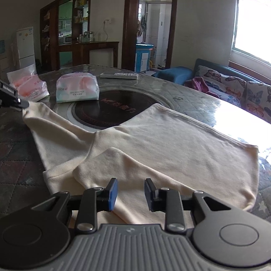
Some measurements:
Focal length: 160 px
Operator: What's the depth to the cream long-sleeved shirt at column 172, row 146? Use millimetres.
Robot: Looks like 266mm.
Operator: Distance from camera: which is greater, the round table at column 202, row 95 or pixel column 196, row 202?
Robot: My answer is the round table at column 202, row 95.
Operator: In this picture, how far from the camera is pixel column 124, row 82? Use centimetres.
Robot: Approximately 56.6cm.
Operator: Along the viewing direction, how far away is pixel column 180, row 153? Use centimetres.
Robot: 25.3cm or so.
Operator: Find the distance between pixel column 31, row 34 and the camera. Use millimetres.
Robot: Its depth is about 2718mm.
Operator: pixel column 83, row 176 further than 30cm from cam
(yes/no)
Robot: no
